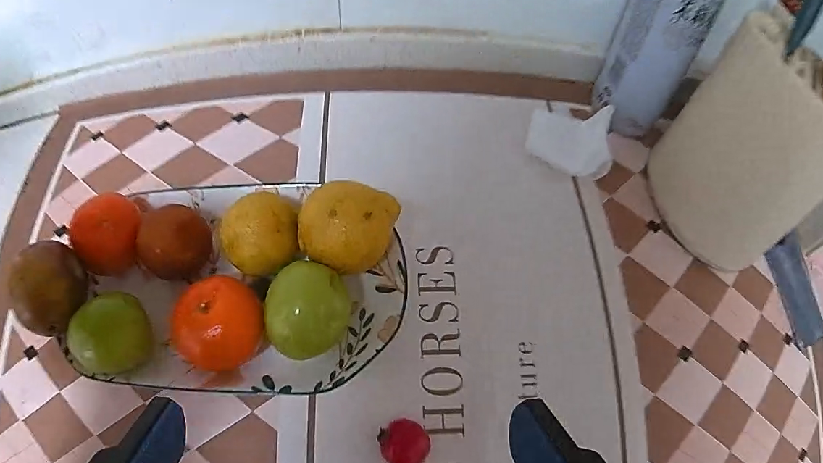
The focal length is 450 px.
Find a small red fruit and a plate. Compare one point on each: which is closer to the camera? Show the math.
Small red fruit: pixel (403, 440), depth ≈ 25.9 cm
Plate: pixel (378, 290), depth ≈ 30.8 cm
Depths: 25.9 < 30.8
Closer to the camera: small red fruit
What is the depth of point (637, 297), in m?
0.311
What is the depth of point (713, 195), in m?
0.272
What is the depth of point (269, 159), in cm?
38.3
